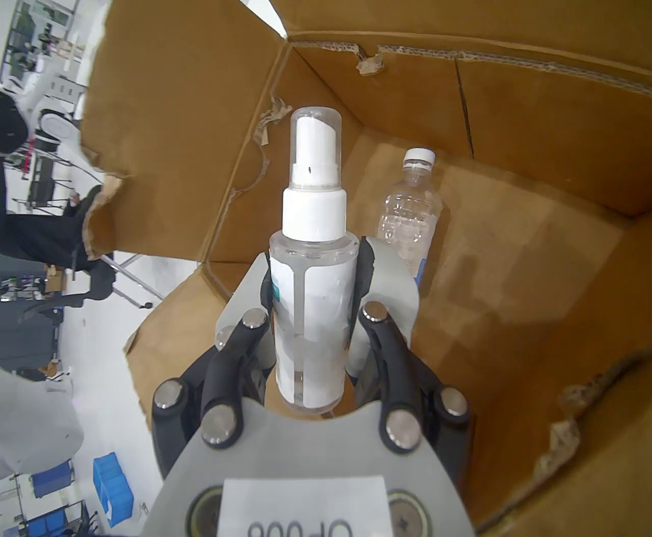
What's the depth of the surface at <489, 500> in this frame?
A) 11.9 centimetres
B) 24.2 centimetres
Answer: A
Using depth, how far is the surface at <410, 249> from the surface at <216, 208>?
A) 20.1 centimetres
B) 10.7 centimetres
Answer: A
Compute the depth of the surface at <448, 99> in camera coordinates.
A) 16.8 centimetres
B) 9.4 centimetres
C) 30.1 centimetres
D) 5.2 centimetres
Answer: A
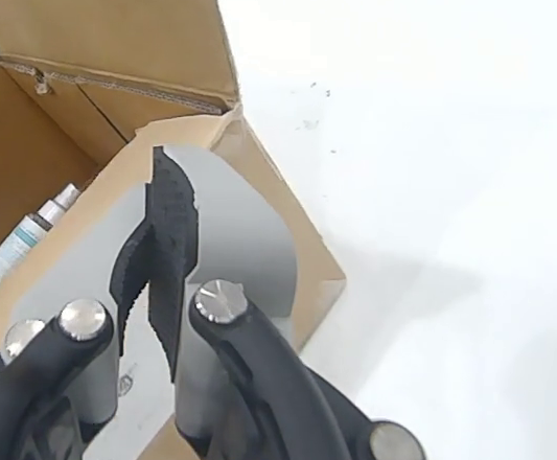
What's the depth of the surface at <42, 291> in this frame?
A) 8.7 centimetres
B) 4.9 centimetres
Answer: A
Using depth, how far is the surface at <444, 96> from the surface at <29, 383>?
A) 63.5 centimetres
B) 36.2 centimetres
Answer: B
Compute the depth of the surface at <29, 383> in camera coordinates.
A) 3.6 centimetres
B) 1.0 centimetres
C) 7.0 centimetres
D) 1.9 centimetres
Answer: C
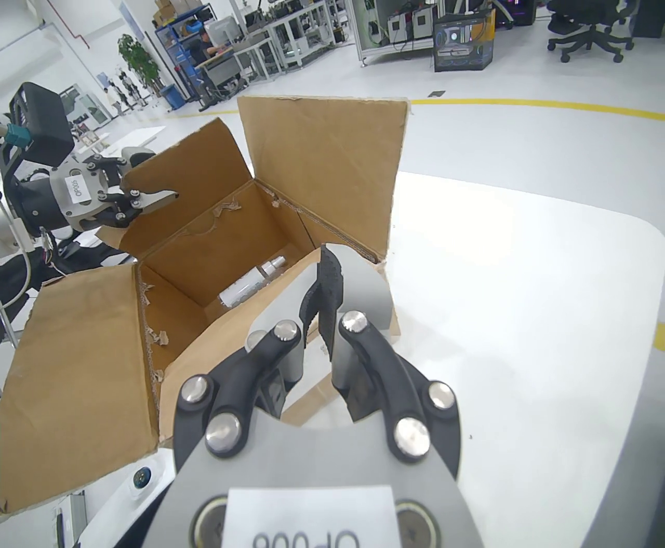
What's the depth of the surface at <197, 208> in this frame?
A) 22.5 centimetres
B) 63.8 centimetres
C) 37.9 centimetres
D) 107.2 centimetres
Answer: C
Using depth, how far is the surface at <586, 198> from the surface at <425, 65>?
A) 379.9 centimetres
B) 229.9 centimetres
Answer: B
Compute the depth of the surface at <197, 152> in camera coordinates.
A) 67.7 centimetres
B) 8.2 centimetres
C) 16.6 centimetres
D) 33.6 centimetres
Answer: D
